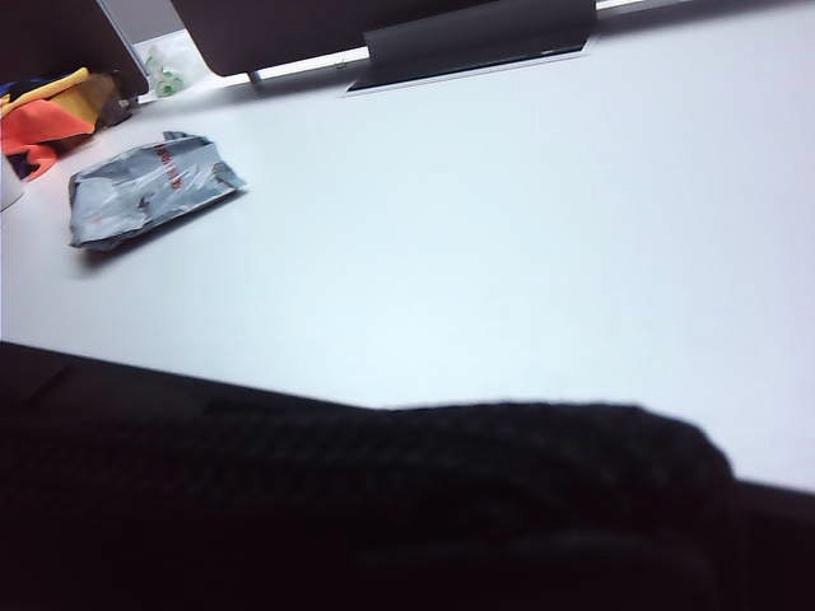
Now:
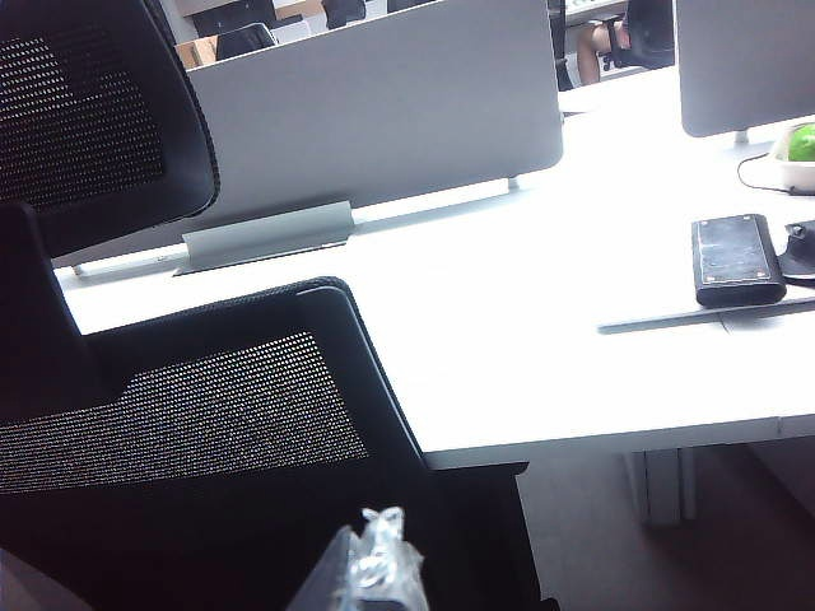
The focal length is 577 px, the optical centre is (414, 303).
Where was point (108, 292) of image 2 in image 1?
[280, 106]
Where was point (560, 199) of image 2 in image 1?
out of view
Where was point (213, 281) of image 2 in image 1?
[394, 99]
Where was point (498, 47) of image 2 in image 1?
out of view
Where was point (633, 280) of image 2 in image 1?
out of view
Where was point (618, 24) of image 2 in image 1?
out of view
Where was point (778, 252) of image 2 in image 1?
out of view
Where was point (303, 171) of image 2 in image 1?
out of view
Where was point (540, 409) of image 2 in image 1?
out of view
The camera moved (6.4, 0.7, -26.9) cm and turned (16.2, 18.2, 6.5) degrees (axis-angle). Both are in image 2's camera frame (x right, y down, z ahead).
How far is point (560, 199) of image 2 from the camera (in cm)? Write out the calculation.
In image 1: out of view, so can't triangulate
Estimated depth ≈ 102.2 cm
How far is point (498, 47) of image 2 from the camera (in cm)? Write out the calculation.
In image 1: out of view, so can't triangulate
Estimated depth ≈ 99.4 cm
